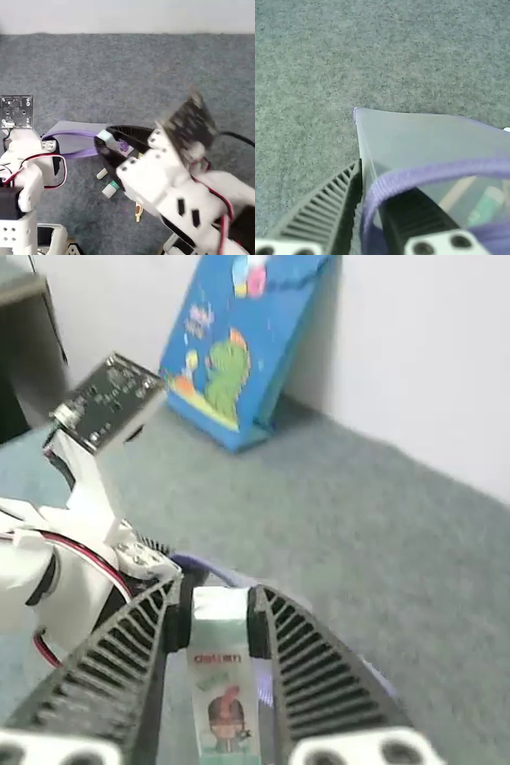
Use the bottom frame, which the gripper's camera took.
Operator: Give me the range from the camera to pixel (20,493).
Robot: 59.5 cm.
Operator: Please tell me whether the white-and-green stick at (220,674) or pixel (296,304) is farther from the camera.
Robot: Pixel (296,304).
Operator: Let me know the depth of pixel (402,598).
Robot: 44.8 cm.
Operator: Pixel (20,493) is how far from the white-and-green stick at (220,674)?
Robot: 54.8 cm.
